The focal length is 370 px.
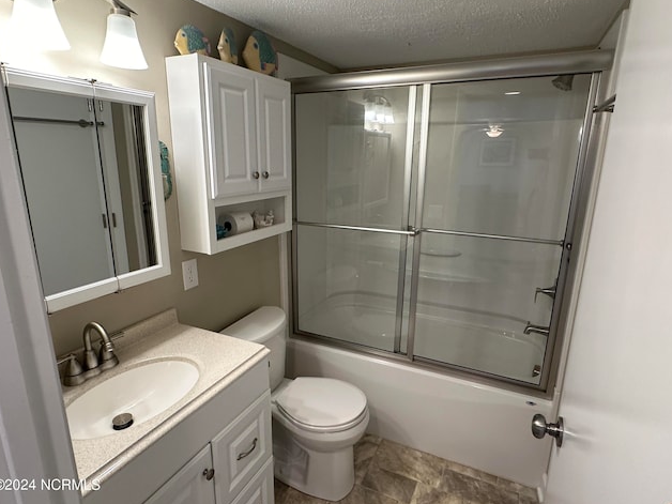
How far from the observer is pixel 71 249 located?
46.1 inches

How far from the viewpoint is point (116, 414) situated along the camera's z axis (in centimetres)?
120

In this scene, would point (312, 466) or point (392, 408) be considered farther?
point (392, 408)

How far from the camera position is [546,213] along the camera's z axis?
219 centimetres

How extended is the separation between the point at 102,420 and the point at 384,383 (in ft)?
4.79

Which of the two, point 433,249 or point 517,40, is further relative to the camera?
point 433,249

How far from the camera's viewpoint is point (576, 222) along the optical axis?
1689 millimetres

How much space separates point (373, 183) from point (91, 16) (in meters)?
1.78

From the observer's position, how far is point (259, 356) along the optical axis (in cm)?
137

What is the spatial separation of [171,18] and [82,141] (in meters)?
0.62

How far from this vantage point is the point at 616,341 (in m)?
0.61

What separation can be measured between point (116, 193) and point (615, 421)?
4.85 ft

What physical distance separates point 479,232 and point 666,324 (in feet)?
6.89

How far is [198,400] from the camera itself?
1.11 meters

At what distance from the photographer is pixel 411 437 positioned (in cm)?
215

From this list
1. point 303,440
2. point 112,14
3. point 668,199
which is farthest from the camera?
point 303,440

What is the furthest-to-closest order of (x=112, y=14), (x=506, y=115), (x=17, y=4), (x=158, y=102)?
1. (x=506, y=115)
2. (x=158, y=102)
3. (x=112, y=14)
4. (x=17, y=4)

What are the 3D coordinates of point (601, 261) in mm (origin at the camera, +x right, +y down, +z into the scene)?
(532, 19, 747)

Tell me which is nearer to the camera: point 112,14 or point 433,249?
point 112,14

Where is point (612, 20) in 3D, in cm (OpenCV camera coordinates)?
(121, -101, 163)

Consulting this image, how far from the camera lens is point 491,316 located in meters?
2.58

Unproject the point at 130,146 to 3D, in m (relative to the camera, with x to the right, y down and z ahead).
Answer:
(-0.73, -0.37, 1.31)

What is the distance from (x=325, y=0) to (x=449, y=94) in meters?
0.98
